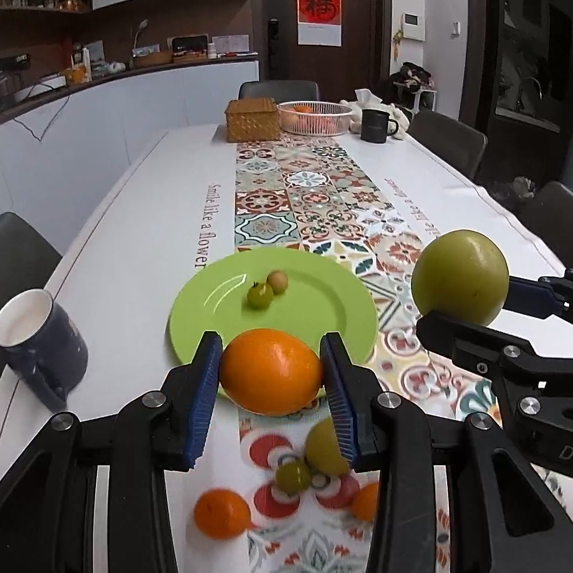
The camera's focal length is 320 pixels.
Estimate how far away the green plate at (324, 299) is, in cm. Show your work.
True size ~ 22.2 cm
Edges: (173, 305), (374, 305)
Size in pixels = 374 - 173 = 201 px
Depth = focal length * true size / size in pixels = 320 * 22.2 / 201 = 35.3 cm
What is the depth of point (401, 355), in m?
0.302
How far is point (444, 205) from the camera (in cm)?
56.9
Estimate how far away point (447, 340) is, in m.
0.115
